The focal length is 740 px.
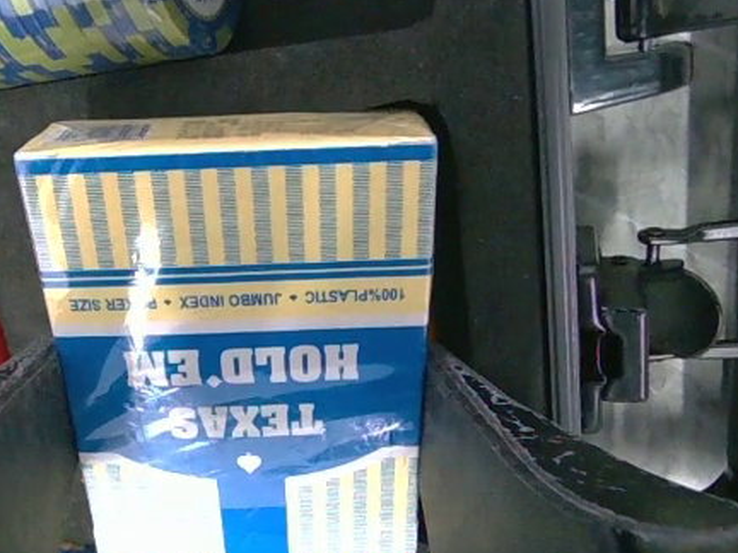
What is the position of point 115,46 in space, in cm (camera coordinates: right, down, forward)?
(-4.3, -3.9, 12.0)

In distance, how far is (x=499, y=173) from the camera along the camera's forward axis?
4.86 inches

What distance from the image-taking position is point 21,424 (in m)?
0.099

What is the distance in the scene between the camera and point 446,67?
4.69 inches

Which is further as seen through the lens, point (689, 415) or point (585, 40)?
point (689, 415)

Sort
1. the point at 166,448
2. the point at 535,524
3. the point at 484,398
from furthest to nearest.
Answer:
the point at 166,448 → the point at 484,398 → the point at 535,524

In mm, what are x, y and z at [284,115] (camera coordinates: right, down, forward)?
(-15, -28, 125)

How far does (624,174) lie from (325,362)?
8.7 cm

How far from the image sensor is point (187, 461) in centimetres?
13.3

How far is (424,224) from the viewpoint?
117 mm

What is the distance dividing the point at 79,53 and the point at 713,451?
0.170 m

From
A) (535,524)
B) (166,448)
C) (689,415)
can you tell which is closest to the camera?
(535,524)

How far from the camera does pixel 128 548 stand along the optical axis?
0.464 ft

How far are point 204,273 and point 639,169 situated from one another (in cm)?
10.4

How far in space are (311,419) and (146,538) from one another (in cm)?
4.3

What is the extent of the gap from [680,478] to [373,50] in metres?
0.140

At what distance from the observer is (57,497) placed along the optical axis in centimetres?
11.5

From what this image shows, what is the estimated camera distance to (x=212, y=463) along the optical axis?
0.134 metres

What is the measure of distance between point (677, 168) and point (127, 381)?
4.92 inches

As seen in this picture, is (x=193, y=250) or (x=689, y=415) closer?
(x=193, y=250)

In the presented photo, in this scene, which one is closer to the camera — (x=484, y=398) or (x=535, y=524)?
(x=535, y=524)

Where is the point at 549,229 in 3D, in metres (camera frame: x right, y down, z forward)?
(0.029, -0.008, 0.126)

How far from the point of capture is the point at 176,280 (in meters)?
0.117
